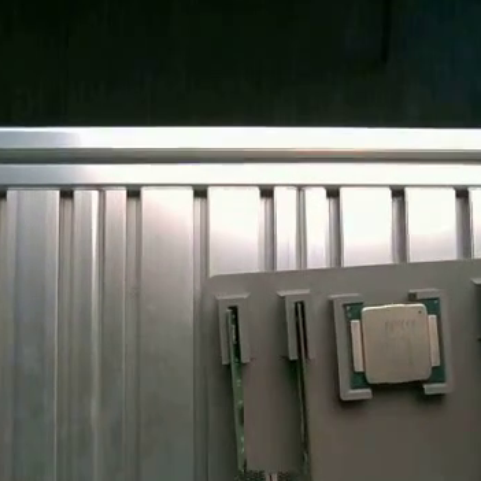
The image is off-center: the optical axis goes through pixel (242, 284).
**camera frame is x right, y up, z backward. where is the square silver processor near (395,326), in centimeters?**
(8.5, -2.4, -30.1)

